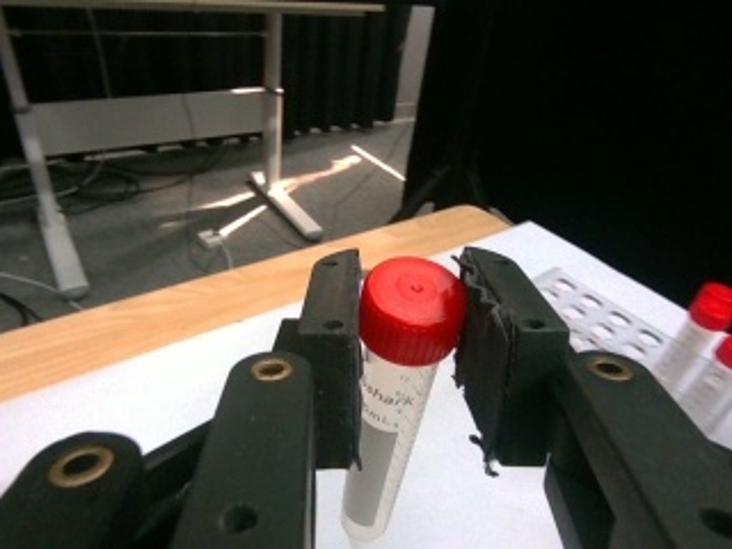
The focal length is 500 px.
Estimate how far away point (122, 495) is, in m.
0.053
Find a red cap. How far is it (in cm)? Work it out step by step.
Pixel: (412, 296)
Edge pixels: (411, 257), (411, 364)
Span in pixels = 364 - 257 = 107 px
Physical span ≈ 2.0 cm
Distance from the camera = focal length · physical span / span in pixels = 500 · 2.0 / 107 = 9.3 cm
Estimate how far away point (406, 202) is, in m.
1.667
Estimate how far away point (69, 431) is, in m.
0.315
